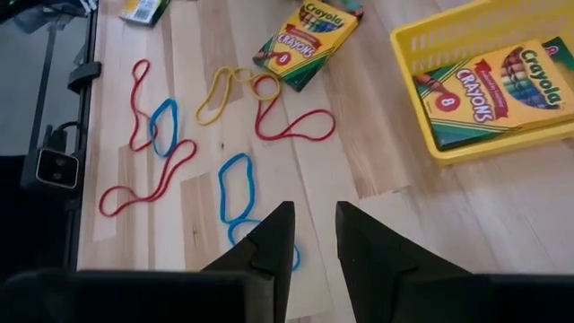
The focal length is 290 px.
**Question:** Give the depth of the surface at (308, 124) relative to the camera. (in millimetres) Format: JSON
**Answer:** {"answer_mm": 290}

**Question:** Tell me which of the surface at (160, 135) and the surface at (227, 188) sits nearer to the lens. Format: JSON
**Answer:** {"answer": "surface at (227, 188)"}

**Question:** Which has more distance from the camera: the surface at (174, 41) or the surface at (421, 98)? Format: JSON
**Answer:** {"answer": "surface at (174, 41)"}

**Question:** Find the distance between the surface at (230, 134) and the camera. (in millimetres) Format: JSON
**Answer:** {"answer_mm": 317}

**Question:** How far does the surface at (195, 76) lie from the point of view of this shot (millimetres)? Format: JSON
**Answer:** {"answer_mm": 364}

